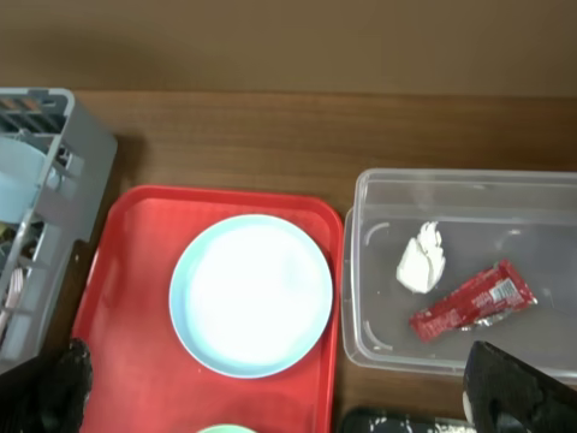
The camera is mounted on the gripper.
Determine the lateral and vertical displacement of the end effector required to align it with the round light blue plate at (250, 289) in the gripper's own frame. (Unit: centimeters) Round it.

Left by 3 cm, down by 20 cm.

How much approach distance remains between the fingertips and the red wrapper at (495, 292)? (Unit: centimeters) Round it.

~27 cm.

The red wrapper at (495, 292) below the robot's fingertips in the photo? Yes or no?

No.

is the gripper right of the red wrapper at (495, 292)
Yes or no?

No.

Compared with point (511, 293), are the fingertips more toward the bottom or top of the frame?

Bottom.

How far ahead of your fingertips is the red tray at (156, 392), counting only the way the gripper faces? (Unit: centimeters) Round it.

~23 cm.

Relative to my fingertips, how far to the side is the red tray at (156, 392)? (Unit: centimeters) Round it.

Left by 13 cm.

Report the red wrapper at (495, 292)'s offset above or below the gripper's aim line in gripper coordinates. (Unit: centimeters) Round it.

Down by 18 cm.

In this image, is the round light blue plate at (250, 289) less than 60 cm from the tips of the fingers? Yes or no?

Yes.

